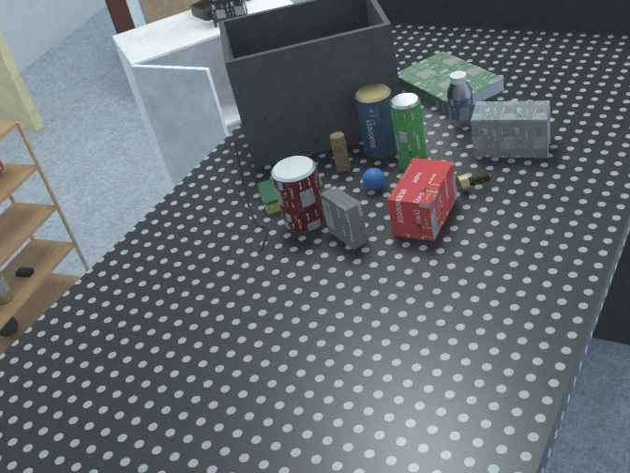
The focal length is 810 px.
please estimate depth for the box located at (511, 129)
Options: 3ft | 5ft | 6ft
5ft
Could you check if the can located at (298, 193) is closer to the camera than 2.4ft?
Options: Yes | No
No
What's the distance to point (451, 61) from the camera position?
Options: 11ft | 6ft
6ft
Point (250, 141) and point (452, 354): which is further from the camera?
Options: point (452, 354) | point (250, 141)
point (250, 141)
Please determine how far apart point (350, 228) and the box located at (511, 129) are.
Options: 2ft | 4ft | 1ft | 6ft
1ft
